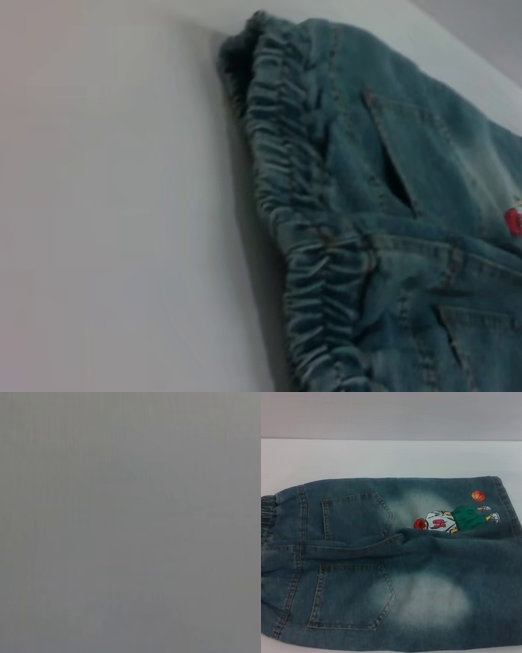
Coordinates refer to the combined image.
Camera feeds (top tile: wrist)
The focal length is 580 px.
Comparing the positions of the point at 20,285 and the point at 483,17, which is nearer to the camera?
the point at 20,285

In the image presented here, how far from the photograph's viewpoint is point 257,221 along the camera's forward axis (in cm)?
27.6

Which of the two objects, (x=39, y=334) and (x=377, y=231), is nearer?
(x=39, y=334)

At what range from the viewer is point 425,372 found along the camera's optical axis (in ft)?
0.96

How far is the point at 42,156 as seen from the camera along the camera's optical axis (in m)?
0.21

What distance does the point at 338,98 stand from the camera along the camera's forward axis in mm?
358

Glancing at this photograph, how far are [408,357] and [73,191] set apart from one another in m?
0.18

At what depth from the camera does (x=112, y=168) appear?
0.761 feet

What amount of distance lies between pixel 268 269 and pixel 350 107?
0.14 metres

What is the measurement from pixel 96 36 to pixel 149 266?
0.11m

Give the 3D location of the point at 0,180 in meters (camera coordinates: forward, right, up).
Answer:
(0.198, -0.088, 0.005)

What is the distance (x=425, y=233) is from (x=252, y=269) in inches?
3.81

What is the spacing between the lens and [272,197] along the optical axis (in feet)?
0.85

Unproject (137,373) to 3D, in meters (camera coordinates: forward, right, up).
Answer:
(0.202, -0.043, -0.061)

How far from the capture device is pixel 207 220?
254mm

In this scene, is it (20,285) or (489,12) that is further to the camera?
(489,12)

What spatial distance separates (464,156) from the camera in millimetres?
467
